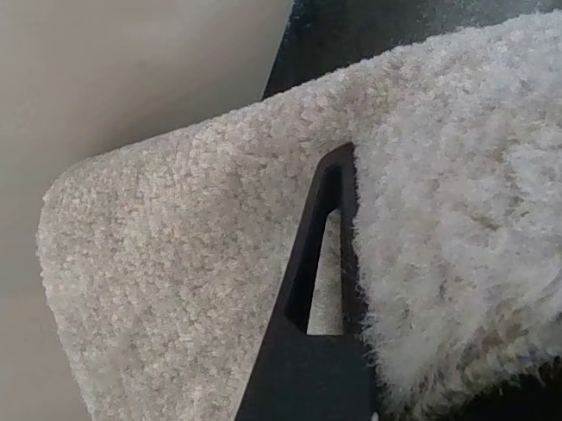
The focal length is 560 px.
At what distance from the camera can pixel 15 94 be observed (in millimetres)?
206

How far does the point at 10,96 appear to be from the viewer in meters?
0.206

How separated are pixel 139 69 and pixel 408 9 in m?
0.183

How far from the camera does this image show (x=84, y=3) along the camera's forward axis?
18.9 cm

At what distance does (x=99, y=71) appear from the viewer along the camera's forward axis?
0.211 m

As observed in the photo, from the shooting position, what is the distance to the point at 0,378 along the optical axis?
1.141ft

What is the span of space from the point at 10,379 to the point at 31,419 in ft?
0.223

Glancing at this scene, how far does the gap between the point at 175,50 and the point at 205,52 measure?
0.49 inches

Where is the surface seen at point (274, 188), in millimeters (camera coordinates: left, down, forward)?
(1, -6, 149)

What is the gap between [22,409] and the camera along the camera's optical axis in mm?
389

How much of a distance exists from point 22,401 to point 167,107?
0.812 ft

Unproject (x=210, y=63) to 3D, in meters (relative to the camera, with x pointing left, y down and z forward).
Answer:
(0.028, -0.060, 0.229)

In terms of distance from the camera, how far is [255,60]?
0.245m

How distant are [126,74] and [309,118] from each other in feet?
0.344

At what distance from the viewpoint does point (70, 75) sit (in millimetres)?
208

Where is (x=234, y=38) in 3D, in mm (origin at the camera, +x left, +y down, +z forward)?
(18, -70, 225)

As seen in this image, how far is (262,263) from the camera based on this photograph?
152 millimetres
